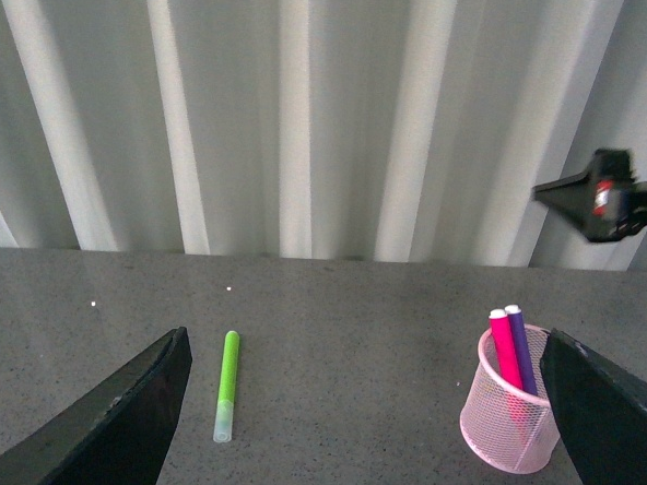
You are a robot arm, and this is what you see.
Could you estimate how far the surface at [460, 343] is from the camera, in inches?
I'd estimate 20.2 inches.
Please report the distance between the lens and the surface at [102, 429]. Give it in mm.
The surface at [102, 429] sits about 66 millimetres away.
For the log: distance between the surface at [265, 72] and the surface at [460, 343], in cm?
Straight line: 41.4 centimetres.
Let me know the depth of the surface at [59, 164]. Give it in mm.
575 millimetres or so.
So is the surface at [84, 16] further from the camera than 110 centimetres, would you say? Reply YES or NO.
NO
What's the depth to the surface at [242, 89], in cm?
The surface at [242, 89] sits about 56.8 centimetres away.
